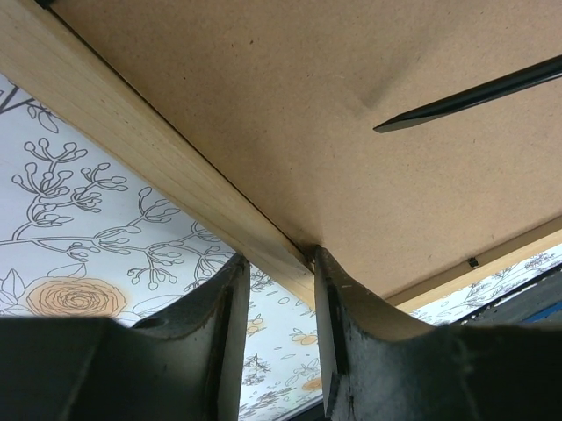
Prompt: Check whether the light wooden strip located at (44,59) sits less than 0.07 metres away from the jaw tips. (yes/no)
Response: No.

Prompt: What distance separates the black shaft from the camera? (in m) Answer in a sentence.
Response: From where the picture was taken, the black shaft is about 0.073 metres away.

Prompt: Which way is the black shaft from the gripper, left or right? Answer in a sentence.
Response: To bring the tool in line with the black shaft, nudge it right.

